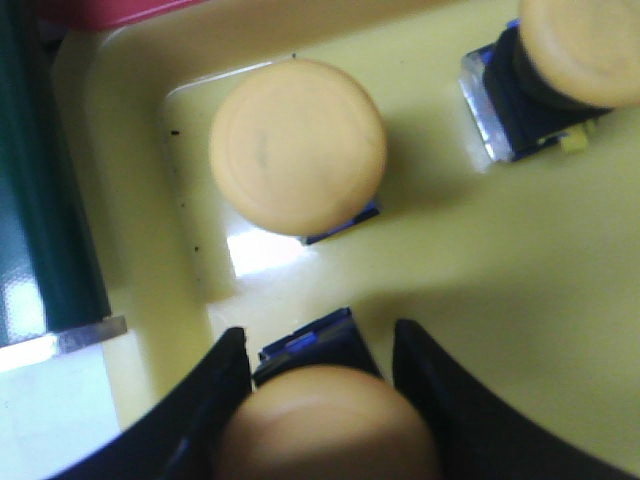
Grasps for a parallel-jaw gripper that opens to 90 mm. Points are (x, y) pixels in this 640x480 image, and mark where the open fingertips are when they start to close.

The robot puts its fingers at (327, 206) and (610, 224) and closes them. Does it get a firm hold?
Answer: No

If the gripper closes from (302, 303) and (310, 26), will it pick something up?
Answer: Yes

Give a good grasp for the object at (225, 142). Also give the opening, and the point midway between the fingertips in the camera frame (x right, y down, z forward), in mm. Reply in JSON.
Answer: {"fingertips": [[222, 233], [403, 94]], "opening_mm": 61, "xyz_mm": [-1, -17, 133]}

